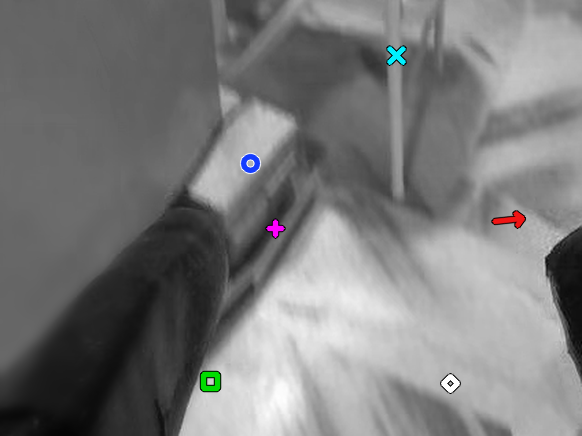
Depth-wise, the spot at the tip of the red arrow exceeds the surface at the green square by 19.0 centimetres.
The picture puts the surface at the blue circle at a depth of 77.5 centimetres.
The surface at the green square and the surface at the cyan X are 52.7 centimetres apart.
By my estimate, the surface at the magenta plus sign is 89.5 centimetres from the camera.
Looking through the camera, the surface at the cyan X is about 77.0 centimetres away.
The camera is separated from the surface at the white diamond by 80.8 centimetres.
